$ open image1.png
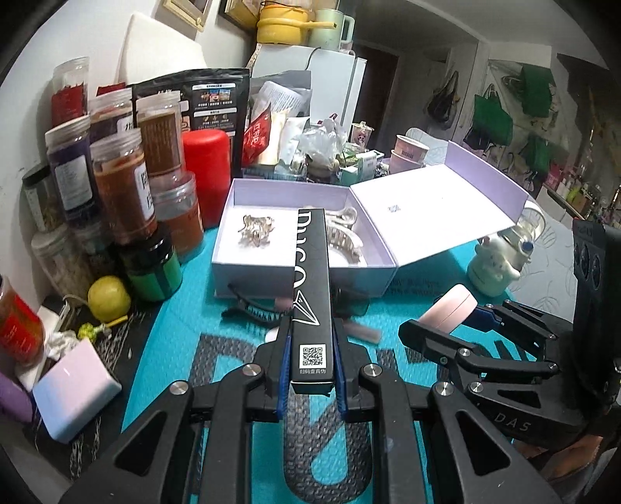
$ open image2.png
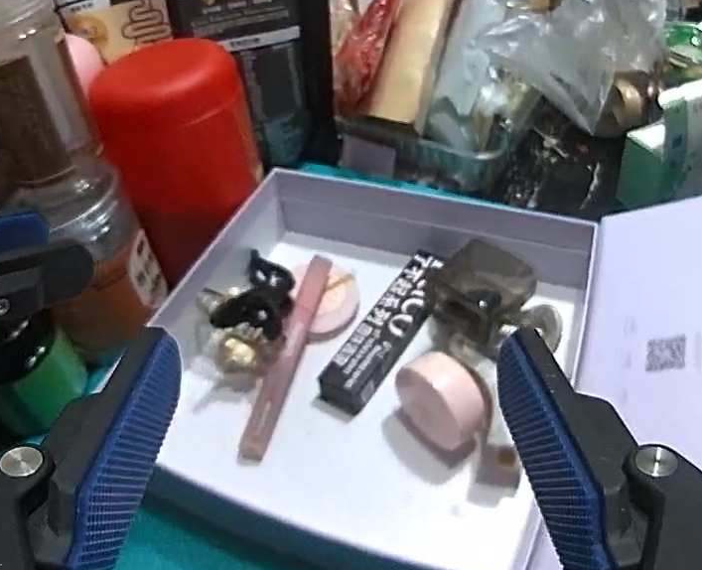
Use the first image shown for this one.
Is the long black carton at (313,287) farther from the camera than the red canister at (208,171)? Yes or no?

No

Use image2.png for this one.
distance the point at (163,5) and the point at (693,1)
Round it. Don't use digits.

Twenty-four inches

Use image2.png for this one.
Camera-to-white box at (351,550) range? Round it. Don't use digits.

Nine inches

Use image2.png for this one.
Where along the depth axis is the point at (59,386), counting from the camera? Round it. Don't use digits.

Thirteen inches

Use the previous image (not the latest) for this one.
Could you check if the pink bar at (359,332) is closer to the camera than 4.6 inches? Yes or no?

No

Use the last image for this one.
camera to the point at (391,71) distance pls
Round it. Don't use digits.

Seventeen inches

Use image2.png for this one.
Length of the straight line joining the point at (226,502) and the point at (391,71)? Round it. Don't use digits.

Thirteen inches

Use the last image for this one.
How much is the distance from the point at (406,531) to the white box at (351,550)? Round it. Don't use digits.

Two inches

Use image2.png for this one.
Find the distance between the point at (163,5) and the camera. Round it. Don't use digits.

Fifteen inches

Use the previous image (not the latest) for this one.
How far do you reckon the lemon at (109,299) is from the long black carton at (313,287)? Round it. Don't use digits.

Nine inches

